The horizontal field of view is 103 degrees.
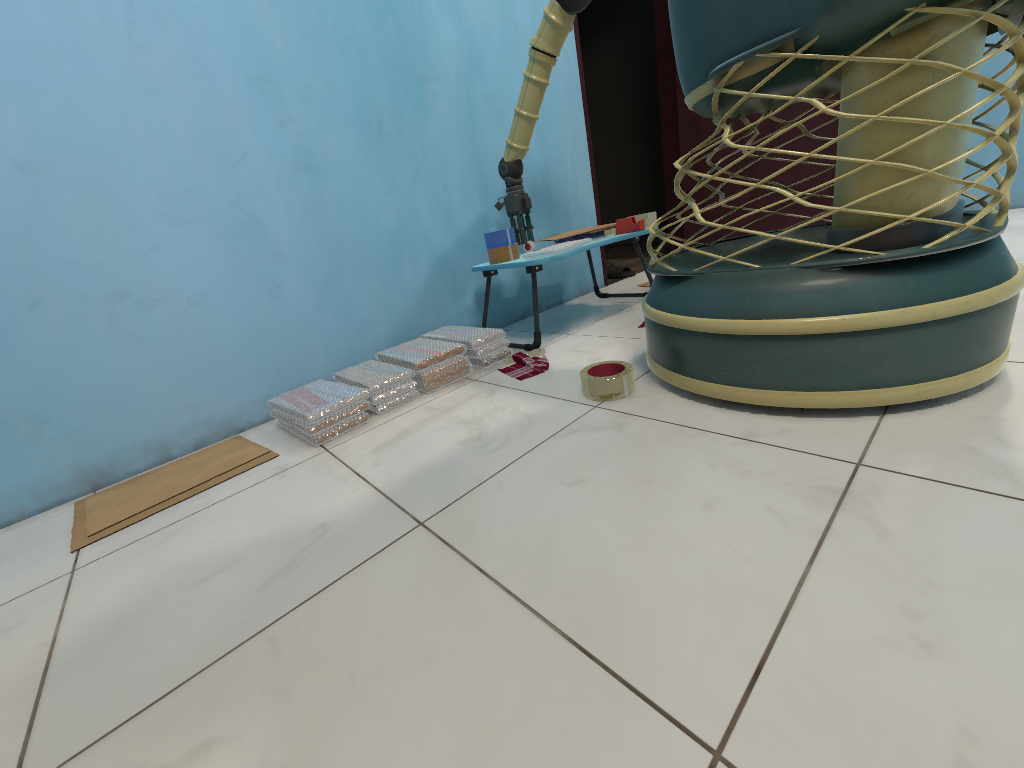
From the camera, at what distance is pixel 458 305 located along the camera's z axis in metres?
1.471

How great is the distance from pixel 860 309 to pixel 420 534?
0.662m

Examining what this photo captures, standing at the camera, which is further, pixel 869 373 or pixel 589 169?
pixel 589 169

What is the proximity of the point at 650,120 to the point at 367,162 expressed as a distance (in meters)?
3.123

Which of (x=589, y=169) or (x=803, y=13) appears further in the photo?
(x=589, y=169)

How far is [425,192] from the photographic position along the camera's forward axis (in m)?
1.329

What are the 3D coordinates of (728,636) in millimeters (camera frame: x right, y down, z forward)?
(182, 213, 346)

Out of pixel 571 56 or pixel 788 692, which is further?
pixel 571 56

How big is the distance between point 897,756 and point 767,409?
0.484 meters

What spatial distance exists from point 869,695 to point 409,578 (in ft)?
1.370

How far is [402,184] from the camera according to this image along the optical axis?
1276 millimetres

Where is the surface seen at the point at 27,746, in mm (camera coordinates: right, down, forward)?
(-449, 336, 381)

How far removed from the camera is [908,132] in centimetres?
51.9

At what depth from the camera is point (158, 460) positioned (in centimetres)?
97.7

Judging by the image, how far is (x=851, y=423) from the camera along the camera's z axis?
58.6 centimetres

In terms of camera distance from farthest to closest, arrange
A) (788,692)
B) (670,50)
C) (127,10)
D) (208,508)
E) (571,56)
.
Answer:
(670,50) → (571,56) → (127,10) → (208,508) → (788,692)

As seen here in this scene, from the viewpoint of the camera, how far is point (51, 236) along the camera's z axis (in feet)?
2.687

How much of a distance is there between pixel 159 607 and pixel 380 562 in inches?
11.32

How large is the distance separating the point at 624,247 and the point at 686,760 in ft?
12.445

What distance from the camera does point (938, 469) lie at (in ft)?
1.548

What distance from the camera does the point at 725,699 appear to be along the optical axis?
30.4 centimetres

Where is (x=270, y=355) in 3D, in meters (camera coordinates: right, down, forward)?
(-0.648, -0.076, 1.101)

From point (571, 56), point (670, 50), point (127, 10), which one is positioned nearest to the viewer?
point (127, 10)
